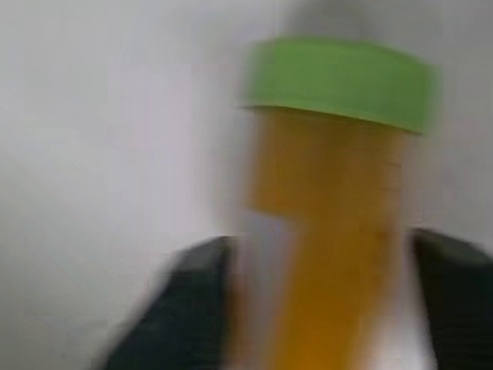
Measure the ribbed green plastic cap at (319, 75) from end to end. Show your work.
True size ≈ 3.4 cm
Opposite edges: (253, 65), (434, 94)
Size in pixels = √((434 - 253)² + (94 - 65)²) = 183 px
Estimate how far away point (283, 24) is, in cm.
11.3
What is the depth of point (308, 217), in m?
0.09
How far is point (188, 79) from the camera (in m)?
0.12
